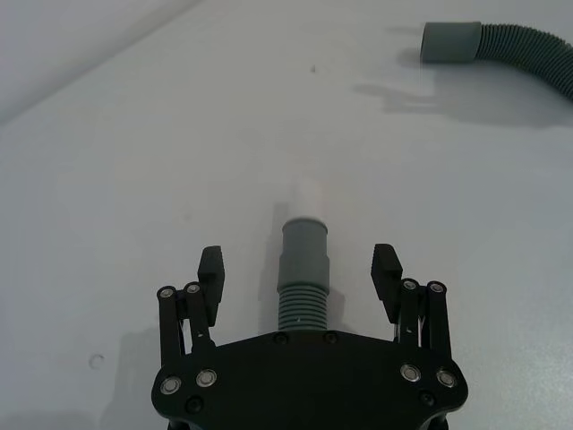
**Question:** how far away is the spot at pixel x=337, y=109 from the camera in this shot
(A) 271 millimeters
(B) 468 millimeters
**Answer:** (A)

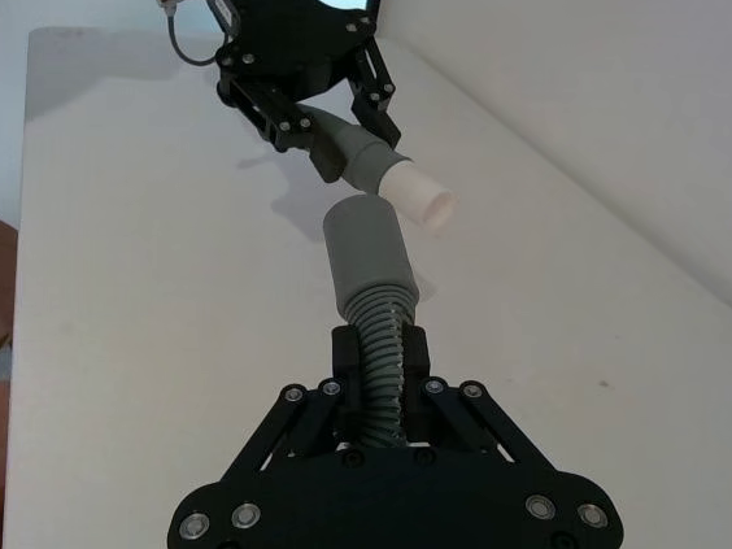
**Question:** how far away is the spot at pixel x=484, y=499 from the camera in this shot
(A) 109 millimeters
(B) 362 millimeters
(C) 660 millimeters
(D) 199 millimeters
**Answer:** (A)

